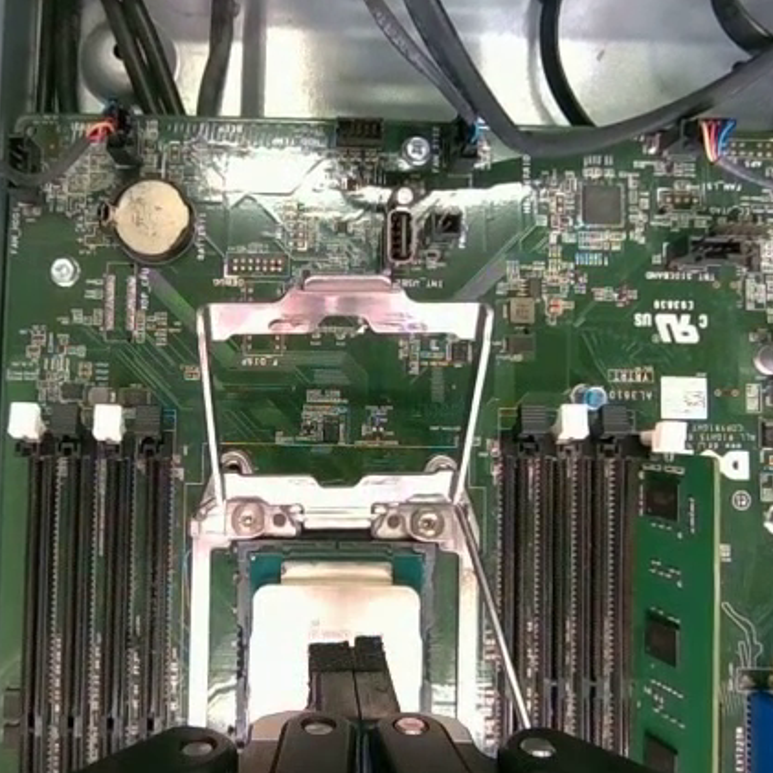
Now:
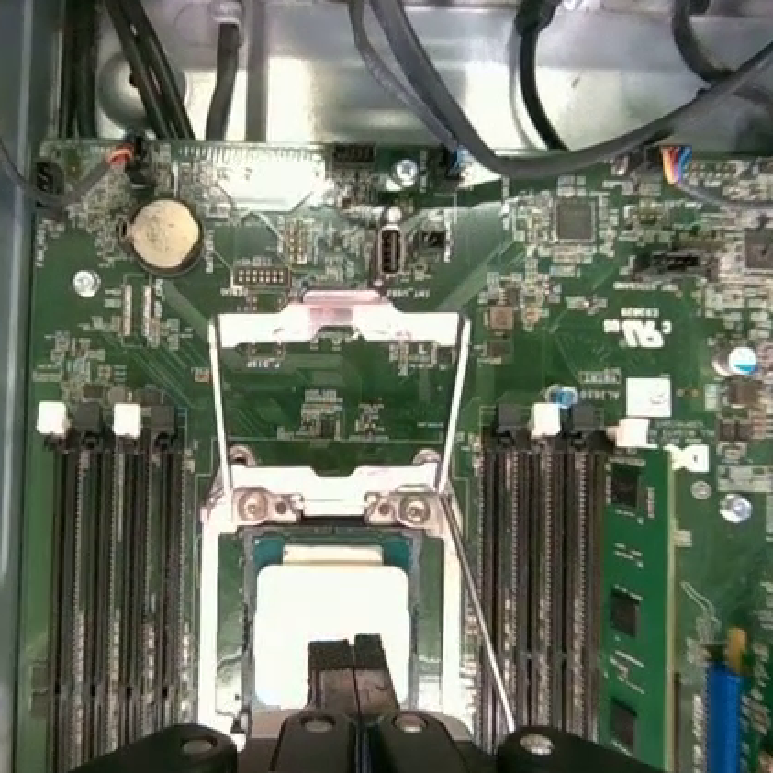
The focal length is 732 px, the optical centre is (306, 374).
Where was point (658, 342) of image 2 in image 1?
[694, 337]
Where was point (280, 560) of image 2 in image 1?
[278, 578]
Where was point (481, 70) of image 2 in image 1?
[498, 42]
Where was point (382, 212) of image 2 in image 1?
[391, 194]
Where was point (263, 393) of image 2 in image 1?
[259, 394]
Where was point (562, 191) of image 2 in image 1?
[588, 172]
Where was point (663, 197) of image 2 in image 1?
[699, 178]
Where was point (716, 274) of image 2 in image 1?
[758, 263]
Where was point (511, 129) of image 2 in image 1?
[529, 105]
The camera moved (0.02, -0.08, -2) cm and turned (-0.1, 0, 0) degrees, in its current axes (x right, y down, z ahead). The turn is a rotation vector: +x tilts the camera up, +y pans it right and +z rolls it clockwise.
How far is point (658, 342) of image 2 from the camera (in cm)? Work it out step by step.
Same point in image 1: (694, 337)
Lens distortion: small
With the camera's turn undone = (694, 337) rotated by (0.1, 0, 0) degrees = (694, 336)
Disparity in x = 694 - 658 = 36 px
Pixels from centre = 694 - 306 = 388 px
Depth = (focal length * move right - pixels from centre * move ahead) / disparity = (732 * 0.02 - 388 * (-2)) / 36 = (14.64 - (-776)) / 36 = 790.64 / 36 = 22.0 cm
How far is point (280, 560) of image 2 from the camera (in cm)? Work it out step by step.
Same point in image 1: (278, 578)
Lens distortion: small
With the camera's turn undone = (278, 578) rotated by (0.1, 0, 0) degrees = (278, 577)
Disparity in y = 577 - 560 = 17 px
Pixels from centre = 577 - 374 = 203 px
Depth = (focal length * move down - pixels from centre * move ahead) / disparity = (732 * (-0.08) - 203 * (-2)) / 17 = (-58.56 - (-406)) / 17 = 347.44 / 17 = 20.4 cm
